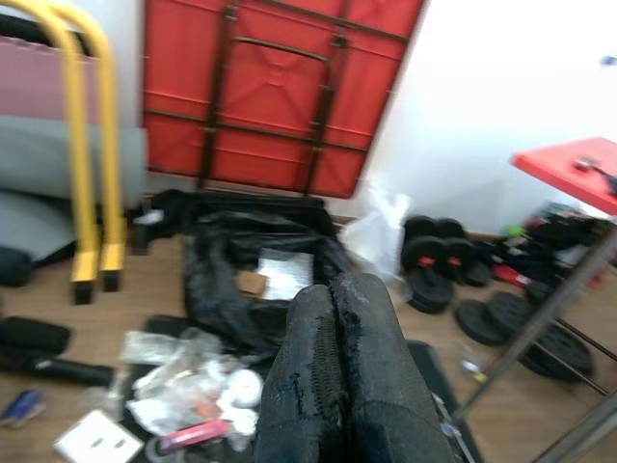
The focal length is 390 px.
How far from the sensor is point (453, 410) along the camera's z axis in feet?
3.489

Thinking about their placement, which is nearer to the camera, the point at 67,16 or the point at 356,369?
the point at 356,369

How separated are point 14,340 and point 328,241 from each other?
2.467 feet

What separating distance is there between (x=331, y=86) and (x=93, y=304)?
943mm

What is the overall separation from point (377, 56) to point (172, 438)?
3.858 ft

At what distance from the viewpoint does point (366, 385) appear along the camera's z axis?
0.065 metres

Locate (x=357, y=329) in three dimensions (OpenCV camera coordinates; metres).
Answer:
(0.009, 0.019, 0.073)

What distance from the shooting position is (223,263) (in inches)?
38.04

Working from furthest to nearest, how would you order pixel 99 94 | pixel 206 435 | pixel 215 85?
pixel 215 85, pixel 99 94, pixel 206 435

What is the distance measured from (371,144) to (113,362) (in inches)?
40.77

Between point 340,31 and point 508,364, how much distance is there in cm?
100.5

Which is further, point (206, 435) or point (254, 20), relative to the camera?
point (254, 20)

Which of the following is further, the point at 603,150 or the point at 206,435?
the point at 603,150

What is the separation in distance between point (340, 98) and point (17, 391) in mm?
1158

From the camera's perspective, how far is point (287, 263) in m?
1.131

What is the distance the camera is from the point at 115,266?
3.711ft

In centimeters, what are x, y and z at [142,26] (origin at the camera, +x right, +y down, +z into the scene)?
(-46.4, -56.0, 107.6)

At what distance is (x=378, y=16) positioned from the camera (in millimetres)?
1176

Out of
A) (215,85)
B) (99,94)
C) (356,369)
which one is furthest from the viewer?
(215,85)

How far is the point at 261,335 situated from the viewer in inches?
37.19

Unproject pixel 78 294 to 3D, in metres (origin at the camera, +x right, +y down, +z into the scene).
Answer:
(-0.620, 0.173, 1.043)

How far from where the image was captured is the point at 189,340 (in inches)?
38.91

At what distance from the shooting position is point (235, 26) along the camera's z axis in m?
1.115
